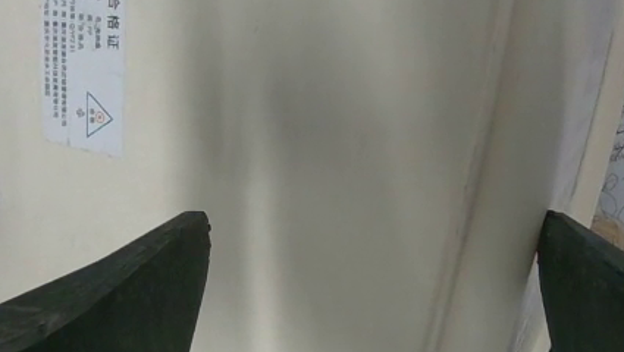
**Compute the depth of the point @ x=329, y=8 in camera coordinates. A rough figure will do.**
14 centimetres

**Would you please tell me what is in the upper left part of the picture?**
A white label with Chinese printing

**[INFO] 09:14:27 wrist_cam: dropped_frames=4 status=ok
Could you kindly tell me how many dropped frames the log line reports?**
4 frames

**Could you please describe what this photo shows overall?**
This is a close-up of a smooth, cream-coloured surface with soft vertical bands of light and shade and a raised edge towards the right. A white label with Chinese text is stuck on at the upper left. Two dark gripper fingers reach in from the lower left and lower right.

